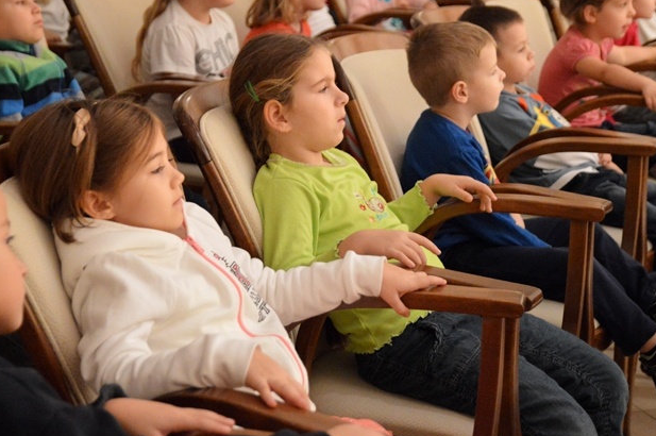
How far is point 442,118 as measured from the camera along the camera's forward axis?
235 cm

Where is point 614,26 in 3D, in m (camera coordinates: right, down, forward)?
(0.90, -0.60, 3.42)

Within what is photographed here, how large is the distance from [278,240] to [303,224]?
53 mm

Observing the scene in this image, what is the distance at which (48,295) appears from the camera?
145 centimetres

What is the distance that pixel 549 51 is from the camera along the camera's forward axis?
3705 mm

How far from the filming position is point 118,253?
1.46 m

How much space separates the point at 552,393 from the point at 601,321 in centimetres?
47

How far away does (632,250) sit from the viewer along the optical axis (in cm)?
247

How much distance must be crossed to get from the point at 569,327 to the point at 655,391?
804mm

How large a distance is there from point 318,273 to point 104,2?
183 cm

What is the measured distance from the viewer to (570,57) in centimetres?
337

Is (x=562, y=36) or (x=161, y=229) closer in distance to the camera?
(x=161, y=229)

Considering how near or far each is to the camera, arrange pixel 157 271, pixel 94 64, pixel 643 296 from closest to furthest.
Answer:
pixel 157 271 < pixel 643 296 < pixel 94 64

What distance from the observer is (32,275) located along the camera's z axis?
1442 mm

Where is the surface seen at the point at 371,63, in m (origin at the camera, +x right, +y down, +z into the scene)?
(0.10, -0.37, 2.60)

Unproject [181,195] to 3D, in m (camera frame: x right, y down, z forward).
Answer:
(-0.22, -0.03, 1.60)

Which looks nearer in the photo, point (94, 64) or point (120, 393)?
point (120, 393)

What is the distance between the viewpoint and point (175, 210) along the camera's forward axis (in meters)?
1.56

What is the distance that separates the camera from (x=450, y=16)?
326 centimetres

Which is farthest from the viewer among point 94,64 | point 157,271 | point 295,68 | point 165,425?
point 94,64

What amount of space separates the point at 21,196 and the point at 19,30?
1290 millimetres

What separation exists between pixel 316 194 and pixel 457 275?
1.07 feet

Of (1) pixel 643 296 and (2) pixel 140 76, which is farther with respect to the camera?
(2) pixel 140 76
